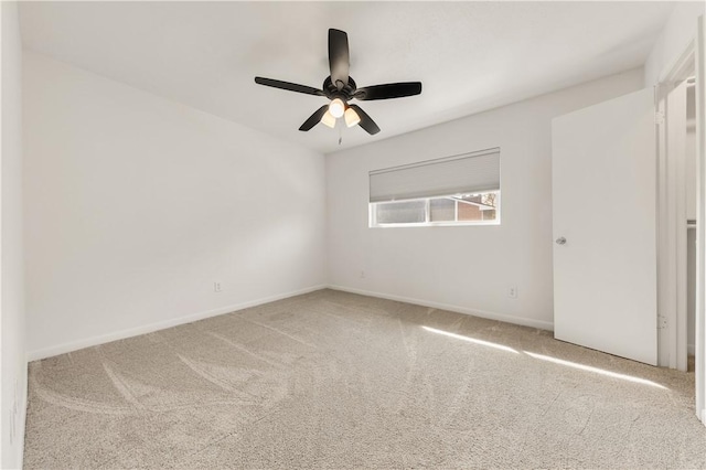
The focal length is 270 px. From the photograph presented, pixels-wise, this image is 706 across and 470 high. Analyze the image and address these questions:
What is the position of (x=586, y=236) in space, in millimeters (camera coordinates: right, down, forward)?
(1996, 14, 2342)

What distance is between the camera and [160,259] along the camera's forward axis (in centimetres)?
294

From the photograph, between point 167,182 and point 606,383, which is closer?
point 606,383

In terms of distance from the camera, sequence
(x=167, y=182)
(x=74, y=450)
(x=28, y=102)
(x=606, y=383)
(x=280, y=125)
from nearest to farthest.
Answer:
(x=74, y=450)
(x=606, y=383)
(x=28, y=102)
(x=167, y=182)
(x=280, y=125)

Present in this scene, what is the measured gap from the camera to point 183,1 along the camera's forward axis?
1712 millimetres

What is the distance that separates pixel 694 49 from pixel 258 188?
402cm

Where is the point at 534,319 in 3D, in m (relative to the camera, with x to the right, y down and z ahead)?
(1.91, 0.89, 2.88)

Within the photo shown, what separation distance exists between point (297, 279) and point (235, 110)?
2.53 meters

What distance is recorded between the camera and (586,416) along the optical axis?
4.98 feet

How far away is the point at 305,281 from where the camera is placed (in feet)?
14.9

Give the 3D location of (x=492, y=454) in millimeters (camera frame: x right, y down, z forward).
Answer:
(648, 1016, 1271)

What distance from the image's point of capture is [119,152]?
2666 mm

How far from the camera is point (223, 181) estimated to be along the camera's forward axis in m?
3.46

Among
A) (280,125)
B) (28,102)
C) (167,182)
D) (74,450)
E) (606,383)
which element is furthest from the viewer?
(280,125)

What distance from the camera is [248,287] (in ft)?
12.2

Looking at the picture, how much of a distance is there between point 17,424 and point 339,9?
2.75 m

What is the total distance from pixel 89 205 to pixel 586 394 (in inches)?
163

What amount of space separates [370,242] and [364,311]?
3.91 ft

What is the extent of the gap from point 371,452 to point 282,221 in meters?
3.34

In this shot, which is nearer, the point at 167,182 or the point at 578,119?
the point at 578,119

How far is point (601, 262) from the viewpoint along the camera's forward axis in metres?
2.26

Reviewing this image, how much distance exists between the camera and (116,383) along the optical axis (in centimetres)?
189

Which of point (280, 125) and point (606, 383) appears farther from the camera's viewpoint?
point (280, 125)
